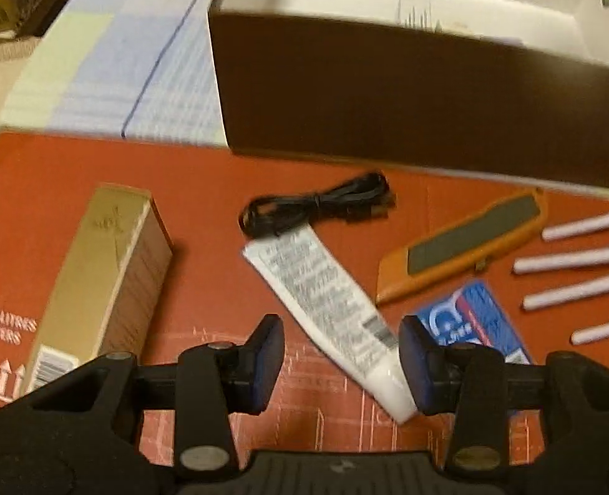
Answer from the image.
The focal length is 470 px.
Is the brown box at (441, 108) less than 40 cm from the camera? Yes.
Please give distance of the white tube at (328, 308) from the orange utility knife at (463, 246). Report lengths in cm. 9.1 cm.
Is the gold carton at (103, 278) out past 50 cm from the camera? No.
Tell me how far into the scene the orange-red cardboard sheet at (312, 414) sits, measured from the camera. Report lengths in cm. 24.3 cm.
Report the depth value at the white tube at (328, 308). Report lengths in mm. 259 mm.
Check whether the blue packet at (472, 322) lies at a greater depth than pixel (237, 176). No.
